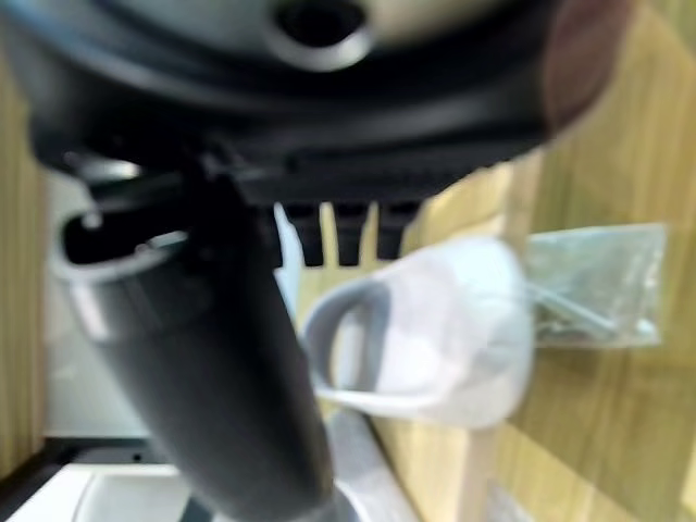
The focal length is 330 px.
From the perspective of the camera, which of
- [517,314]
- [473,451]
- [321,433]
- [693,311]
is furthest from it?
[693,311]

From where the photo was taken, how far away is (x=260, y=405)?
0.242ft

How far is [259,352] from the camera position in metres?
0.070

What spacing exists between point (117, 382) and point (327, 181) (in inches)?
2.34

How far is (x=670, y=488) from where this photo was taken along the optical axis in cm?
21.5

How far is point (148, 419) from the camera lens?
70 mm

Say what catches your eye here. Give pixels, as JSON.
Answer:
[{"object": "clear plastic packet", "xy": [594, 285]}]

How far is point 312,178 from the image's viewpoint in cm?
6.6

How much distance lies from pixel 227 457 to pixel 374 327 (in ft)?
0.556

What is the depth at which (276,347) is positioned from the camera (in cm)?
7.5

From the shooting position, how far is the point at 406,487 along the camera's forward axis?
0.218m

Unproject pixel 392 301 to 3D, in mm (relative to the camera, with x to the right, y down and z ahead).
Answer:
(30, 19, 218)

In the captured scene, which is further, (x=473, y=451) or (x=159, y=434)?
(x=473, y=451)

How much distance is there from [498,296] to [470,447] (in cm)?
8.5

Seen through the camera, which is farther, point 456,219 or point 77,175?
point 456,219

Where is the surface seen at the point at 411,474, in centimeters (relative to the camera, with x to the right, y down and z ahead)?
(4.3, 13.3, 21.6)

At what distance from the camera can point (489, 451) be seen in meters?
0.170

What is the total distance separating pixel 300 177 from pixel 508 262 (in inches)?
4.31
